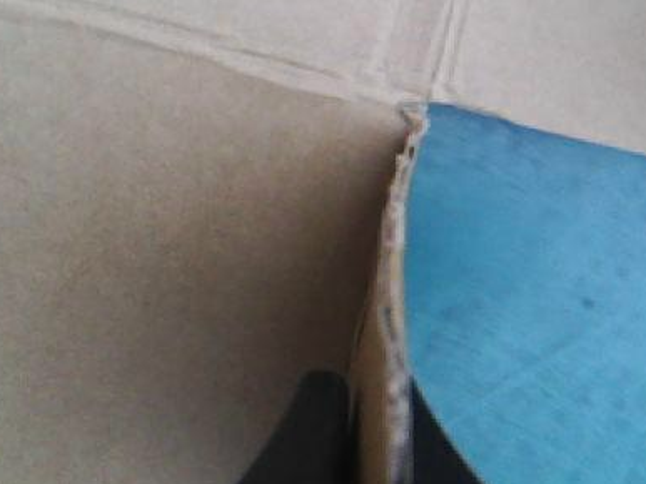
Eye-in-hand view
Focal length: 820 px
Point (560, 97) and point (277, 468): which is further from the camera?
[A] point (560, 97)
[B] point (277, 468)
[A] point (560, 97)
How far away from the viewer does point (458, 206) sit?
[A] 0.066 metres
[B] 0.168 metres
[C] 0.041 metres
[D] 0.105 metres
[B] 0.168 metres
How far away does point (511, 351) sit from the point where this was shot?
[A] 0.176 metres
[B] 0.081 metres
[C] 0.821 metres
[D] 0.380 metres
[A] 0.176 metres
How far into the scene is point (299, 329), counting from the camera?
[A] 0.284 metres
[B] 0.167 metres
[B] 0.167 metres
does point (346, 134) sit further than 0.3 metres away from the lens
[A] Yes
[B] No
[B] No
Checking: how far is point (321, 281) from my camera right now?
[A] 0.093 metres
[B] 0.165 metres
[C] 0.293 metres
[B] 0.165 metres
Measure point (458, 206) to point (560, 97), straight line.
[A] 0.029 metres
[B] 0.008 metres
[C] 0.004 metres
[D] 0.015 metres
[A] 0.029 metres
